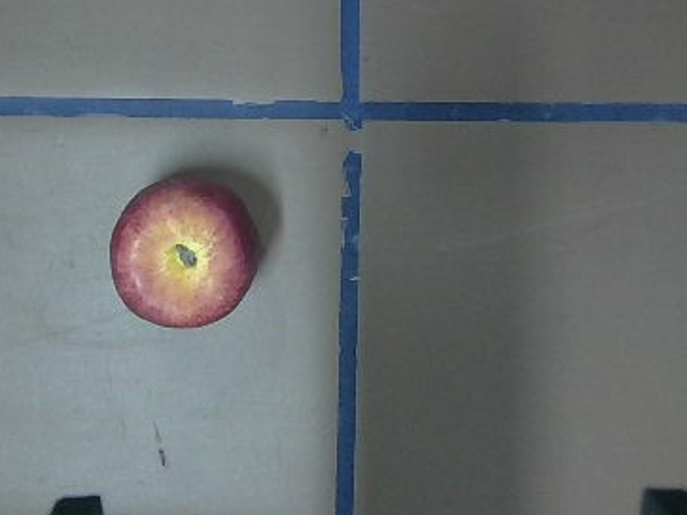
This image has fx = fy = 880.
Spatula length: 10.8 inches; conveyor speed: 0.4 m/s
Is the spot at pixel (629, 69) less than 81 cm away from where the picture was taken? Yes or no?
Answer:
Yes.
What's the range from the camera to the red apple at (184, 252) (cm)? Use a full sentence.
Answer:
From the viewpoint of this photo, the red apple at (184, 252) is 41.9 cm away.
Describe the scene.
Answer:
A red and yellow apple sits on a plain greyish surface, left of centre. Strips of blue tape cross on the surface, dividing it into sections. Dark shapes poke in at the two bottom corners, probably the tips of the gripper.
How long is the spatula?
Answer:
The spatula is 10.8 inches long.
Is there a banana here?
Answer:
No, there's no banana.
